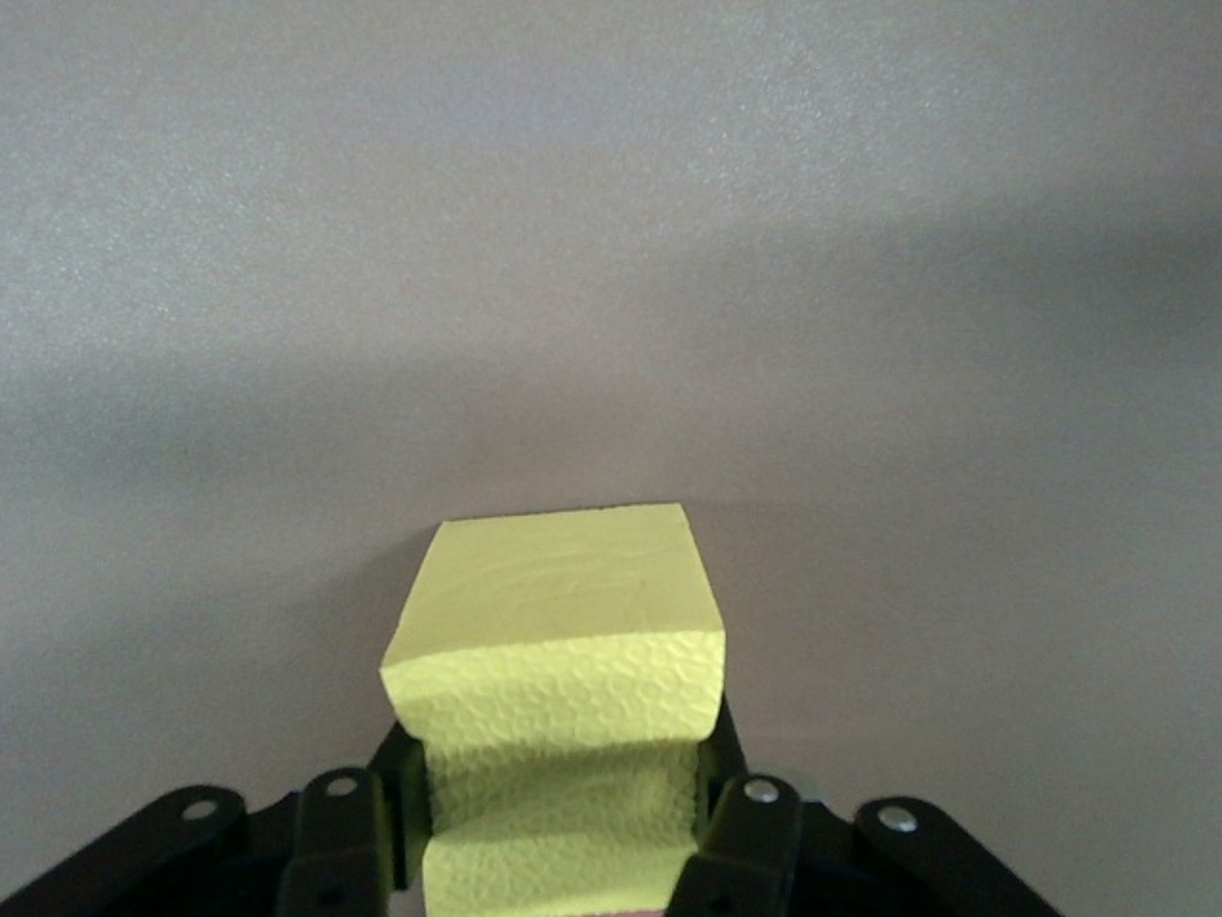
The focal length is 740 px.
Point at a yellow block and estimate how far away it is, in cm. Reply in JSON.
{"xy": [554, 667], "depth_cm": 12.8}
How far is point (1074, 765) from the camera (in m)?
0.211
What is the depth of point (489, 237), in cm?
16.5
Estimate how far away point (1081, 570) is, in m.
0.195
